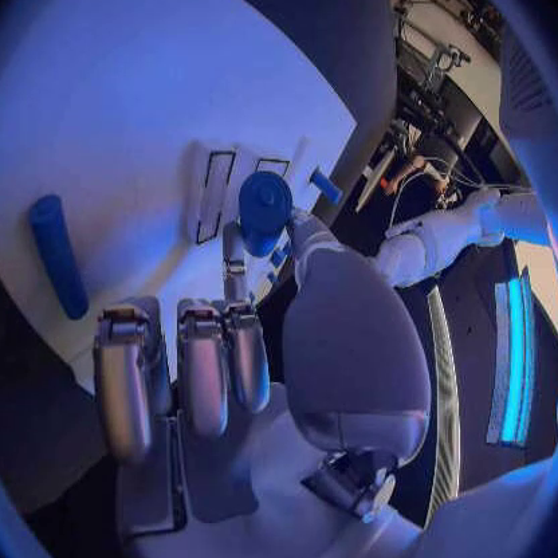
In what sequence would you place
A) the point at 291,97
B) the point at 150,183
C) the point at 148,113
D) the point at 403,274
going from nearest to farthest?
1. the point at 148,113
2. the point at 150,183
3. the point at 291,97
4. the point at 403,274

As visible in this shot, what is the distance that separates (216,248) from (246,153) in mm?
83

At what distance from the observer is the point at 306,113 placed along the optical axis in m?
0.142

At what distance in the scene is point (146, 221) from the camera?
85mm

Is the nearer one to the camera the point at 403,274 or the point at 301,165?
the point at 301,165

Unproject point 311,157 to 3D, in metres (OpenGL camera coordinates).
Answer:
(0.042, 0.121, -0.205)

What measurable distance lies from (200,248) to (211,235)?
2.3cm

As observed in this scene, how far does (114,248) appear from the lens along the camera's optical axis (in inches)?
2.92

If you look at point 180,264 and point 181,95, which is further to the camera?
point 180,264

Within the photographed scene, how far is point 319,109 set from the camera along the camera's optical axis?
15.2cm

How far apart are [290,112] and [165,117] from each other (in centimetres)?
10.3

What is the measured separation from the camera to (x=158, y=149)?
67 mm

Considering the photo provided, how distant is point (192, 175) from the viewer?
0.094 m

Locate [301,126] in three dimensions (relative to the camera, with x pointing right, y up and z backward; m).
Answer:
(0.022, 0.116, -0.149)

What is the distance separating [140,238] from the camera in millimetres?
86

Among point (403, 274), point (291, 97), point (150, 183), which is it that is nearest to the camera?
point (150, 183)

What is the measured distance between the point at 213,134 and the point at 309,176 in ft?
0.563

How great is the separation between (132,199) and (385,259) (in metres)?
0.388

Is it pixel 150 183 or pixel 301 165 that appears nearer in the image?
pixel 150 183

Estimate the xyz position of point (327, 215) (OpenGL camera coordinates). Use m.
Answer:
(0.148, 0.154, -0.522)

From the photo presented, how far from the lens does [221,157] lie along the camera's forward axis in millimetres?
90

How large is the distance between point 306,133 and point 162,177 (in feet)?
0.480

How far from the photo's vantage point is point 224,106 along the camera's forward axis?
0.267ft
